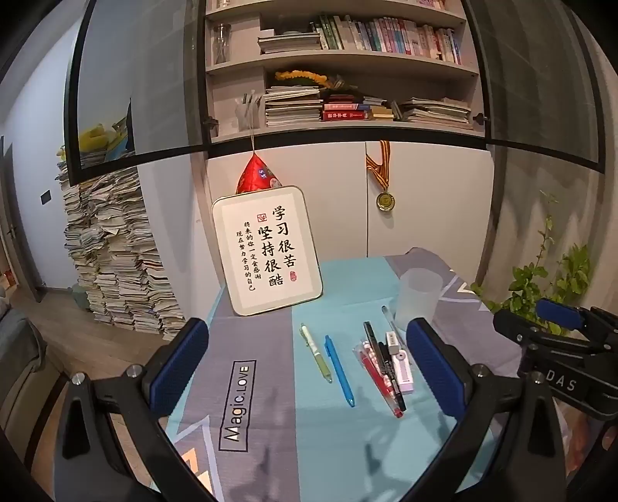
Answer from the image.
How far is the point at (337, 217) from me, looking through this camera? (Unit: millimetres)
771 mm
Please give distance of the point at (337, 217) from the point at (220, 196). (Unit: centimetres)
39.7 cm
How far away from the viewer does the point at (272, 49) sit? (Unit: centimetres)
56.4 cm
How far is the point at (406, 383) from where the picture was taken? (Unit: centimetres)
27.1 cm
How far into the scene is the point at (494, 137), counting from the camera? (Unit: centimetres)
60.4 cm
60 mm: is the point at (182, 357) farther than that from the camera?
Yes
